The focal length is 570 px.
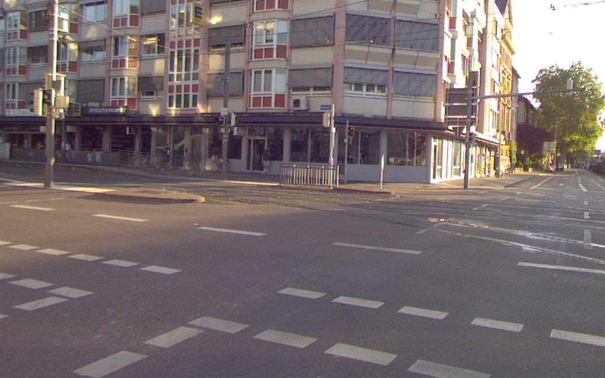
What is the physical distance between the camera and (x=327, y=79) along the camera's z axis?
33795mm

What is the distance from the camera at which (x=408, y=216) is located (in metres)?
12.9

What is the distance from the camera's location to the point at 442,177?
3832cm

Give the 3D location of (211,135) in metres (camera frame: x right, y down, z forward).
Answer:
(-6.35, -3.63, 39.35)

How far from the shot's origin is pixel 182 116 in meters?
38.6

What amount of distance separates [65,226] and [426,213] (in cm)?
819

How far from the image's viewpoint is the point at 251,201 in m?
15.7

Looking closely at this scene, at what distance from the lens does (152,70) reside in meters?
41.3

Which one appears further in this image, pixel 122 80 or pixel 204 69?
pixel 122 80

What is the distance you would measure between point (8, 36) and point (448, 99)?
38882 millimetres

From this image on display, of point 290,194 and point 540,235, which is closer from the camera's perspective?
point 540,235

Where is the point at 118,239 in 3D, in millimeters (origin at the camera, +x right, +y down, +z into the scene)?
(-2951, 781, 9180)

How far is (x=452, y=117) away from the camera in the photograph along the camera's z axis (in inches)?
1307

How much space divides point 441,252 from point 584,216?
27.1ft

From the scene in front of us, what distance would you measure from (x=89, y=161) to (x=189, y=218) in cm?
2394

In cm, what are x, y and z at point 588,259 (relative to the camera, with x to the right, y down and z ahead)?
(413, 98, 817)

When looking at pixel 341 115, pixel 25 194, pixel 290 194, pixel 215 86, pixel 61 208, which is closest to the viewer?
pixel 61 208

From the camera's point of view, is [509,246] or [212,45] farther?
[212,45]

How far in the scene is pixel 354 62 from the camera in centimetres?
3315

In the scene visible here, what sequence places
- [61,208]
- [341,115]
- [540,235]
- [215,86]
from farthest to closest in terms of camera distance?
1. [215,86]
2. [341,115]
3. [61,208]
4. [540,235]

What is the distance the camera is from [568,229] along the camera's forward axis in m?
11.5

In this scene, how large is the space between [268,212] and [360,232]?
346cm

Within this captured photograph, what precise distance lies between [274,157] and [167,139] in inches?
354
